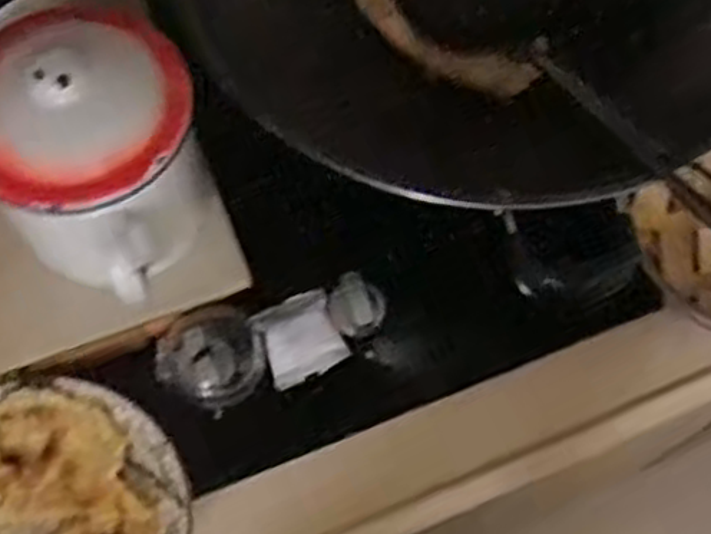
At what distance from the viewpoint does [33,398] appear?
23.04 inches

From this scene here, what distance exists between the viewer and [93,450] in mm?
587

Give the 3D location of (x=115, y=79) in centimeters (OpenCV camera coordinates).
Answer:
(-12.4, -9.6, 49.8)

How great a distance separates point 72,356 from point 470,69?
0.317 meters

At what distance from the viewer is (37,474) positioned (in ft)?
1.917

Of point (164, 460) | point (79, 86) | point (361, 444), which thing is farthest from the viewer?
point (361, 444)

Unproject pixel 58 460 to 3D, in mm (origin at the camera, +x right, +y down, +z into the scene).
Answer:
(-180, 116, 587)

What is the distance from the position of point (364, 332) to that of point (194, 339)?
10.8 cm

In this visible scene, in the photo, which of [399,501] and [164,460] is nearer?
[164,460]

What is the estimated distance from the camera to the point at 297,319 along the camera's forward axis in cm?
62.4

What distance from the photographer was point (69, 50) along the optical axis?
487 mm

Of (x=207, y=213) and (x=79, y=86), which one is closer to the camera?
(x=79, y=86)

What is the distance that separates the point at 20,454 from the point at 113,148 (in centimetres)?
20.7

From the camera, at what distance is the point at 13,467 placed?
0.583 metres

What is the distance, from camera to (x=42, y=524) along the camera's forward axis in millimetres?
580

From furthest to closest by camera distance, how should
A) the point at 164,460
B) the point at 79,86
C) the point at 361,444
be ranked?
1. the point at 361,444
2. the point at 164,460
3. the point at 79,86

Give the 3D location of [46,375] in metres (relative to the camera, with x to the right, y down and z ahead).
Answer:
(-0.187, 0.065, 0.587)

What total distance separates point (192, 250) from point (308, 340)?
3.70 inches

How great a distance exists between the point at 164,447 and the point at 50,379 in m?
0.081

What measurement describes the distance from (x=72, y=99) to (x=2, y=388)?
0.198m

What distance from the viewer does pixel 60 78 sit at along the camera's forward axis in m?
0.481

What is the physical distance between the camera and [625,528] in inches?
58.30

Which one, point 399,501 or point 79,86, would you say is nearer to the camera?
point 79,86
